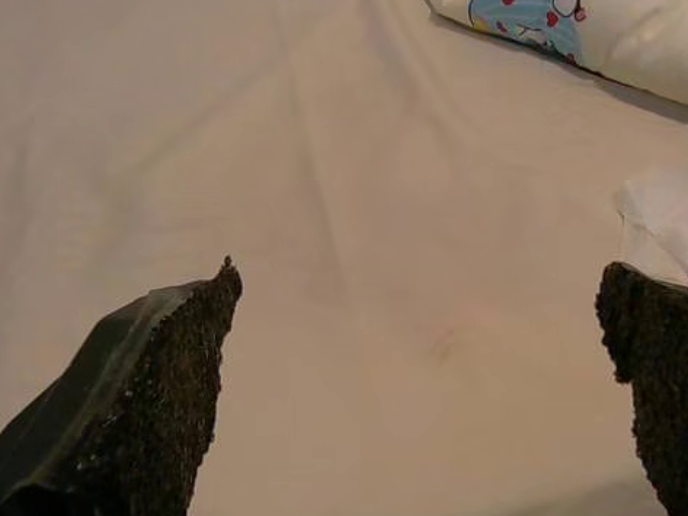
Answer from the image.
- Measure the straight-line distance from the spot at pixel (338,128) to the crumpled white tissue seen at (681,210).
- Approx. 12.2 inches
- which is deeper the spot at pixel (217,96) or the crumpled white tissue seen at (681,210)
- The spot at pixel (217,96)
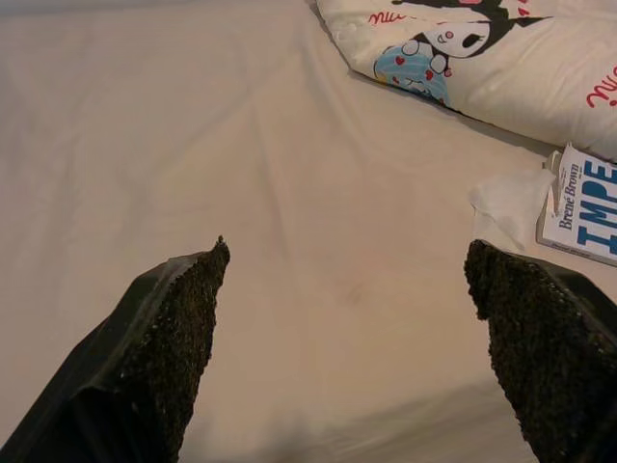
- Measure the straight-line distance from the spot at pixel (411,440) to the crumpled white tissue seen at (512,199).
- Approx. 12.1 inches
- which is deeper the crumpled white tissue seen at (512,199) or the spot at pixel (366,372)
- The crumpled white tissue seen at (512,199)
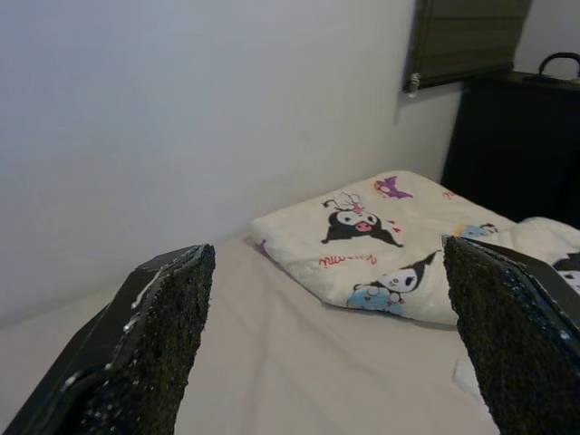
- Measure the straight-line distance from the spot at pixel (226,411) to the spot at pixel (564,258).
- Approx. 33.1 inches
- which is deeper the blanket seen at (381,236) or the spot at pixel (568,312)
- The blanket seen at (381,236)
